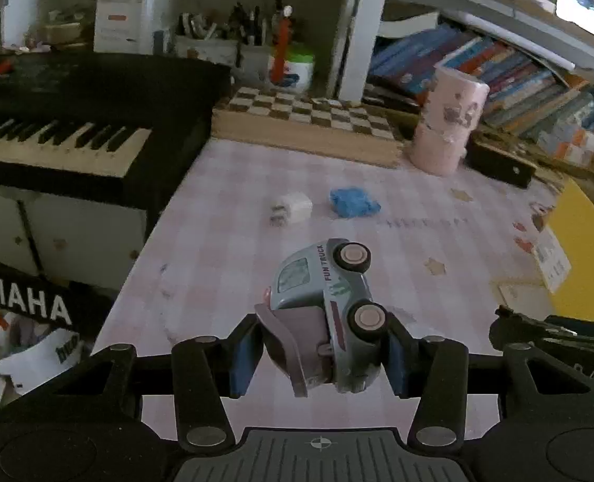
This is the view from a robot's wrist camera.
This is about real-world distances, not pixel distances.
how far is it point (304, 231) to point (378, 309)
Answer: roughly 0.294 m
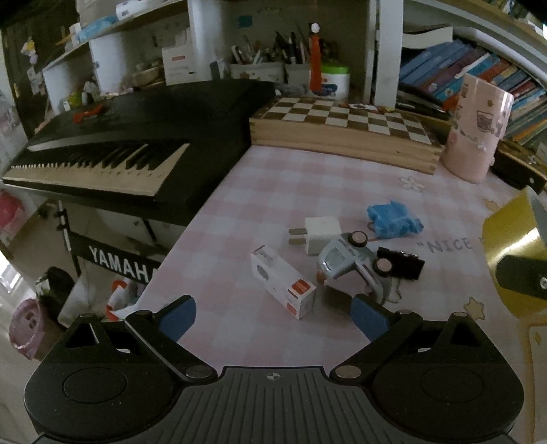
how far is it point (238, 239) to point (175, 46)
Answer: roughly 0.601 m
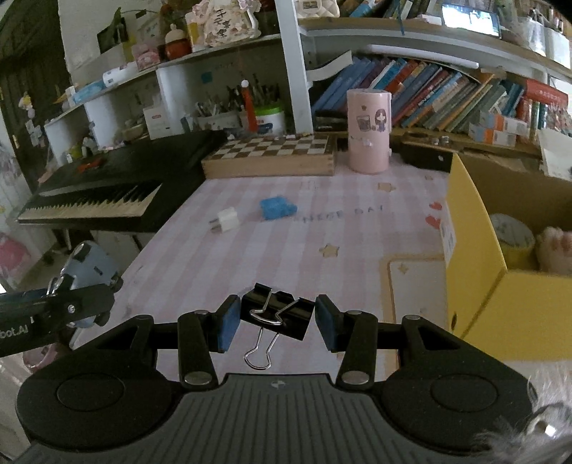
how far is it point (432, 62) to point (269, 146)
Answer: roughly 0.477 m
